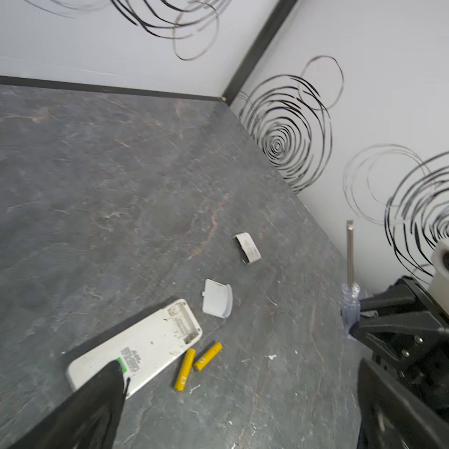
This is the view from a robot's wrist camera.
Question: How far from the camera would you say the small white plastic cover near (216, 293) is? Answer in a sentence.
Answer: The range from the camera to the small white plastic cover near (216, 293) is 37.7 cm.

Question: How wide is the small white plastic cover near (216, 293), for grasping purposes? Answer in a sentence.
Answer: The small white plastic cover near (216, 293) is approximately 4.7 cm in width.

Question: Find the distance between the white rectangular plastic remote and the camera. Answer in a sentence.
Answer: Seen from the camera, the white rectangular plastic remote lies at a depth of 27.9 cm.

